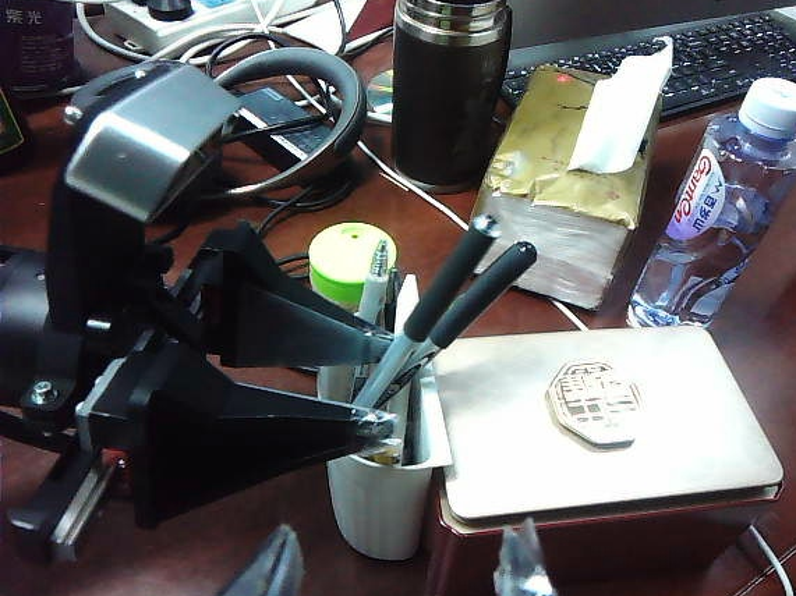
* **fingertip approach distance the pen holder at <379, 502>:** 125 mm
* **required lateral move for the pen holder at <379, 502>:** Left
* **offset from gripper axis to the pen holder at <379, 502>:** Left: 26 mm / down: 136 mm
